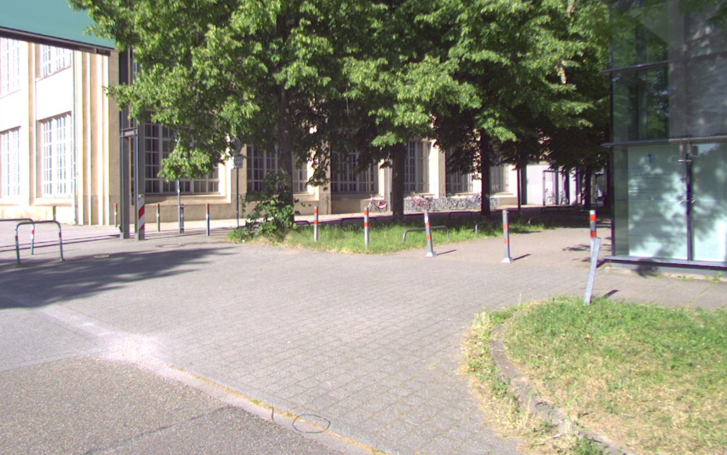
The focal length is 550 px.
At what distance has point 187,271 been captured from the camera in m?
9.95

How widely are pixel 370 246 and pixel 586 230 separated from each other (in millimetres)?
9137

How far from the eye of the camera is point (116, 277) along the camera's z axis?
9318 millimetres

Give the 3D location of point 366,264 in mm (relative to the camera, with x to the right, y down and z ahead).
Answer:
(42, 670, 10498)

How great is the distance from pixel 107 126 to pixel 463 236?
46.0 ft

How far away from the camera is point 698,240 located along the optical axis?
27.1 feet

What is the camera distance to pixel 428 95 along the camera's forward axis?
39.6 ft

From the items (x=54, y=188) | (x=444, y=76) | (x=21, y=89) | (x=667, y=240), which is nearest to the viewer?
(x=667, y=240)

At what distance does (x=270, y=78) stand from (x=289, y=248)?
394 centimetres

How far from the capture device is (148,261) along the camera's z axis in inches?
436

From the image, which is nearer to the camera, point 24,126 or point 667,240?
point 667,240

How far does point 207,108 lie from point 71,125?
38.6ft

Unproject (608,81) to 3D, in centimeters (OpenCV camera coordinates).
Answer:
(829, -489, 1969)

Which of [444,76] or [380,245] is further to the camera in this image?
[380,245]

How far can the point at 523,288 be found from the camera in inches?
303

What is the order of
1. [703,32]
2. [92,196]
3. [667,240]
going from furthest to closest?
[92,196] → [667,240] → [703,32]

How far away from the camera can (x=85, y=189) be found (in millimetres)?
20215

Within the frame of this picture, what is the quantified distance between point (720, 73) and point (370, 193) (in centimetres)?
2737

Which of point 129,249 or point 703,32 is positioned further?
point 129,249

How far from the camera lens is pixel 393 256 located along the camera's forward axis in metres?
11.6

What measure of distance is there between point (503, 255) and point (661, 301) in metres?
4.81

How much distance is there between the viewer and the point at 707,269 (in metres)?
8.14

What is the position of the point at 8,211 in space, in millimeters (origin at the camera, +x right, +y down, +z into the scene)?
(-17785, -731, 25596)
